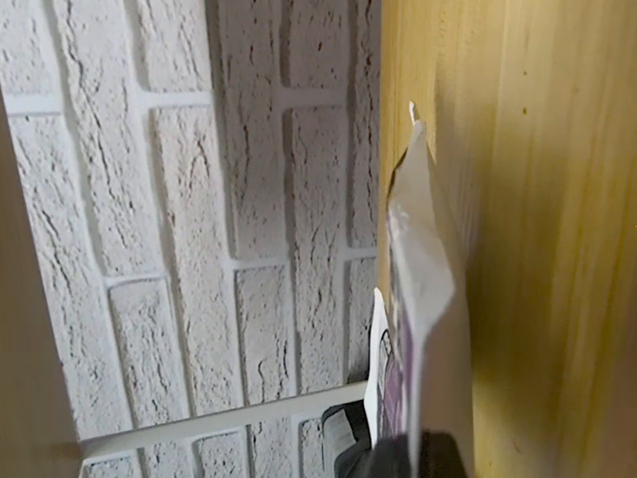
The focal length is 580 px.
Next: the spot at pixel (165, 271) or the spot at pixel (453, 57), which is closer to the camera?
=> The spot at pixel (453, 57)
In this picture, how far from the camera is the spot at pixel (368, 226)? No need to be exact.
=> Approx. 48 cm
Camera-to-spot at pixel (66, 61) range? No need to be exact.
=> Approx. 38 cm
